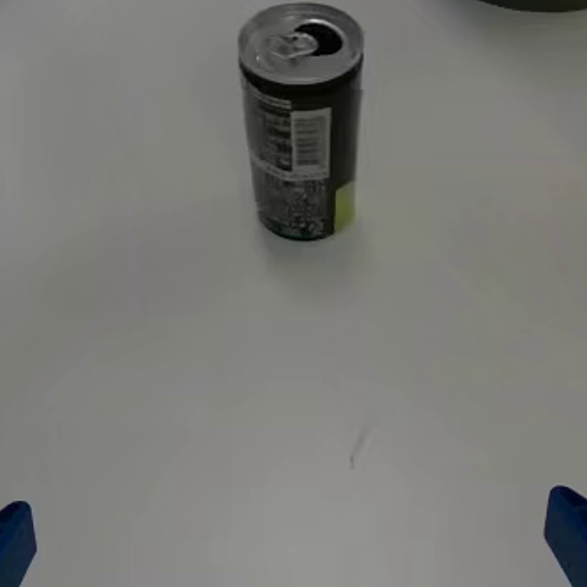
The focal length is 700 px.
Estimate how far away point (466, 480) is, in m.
0.281
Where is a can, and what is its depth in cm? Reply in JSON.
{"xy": [301, 81], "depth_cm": 26.9}
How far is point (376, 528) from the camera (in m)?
0.270
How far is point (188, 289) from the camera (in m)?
0.332
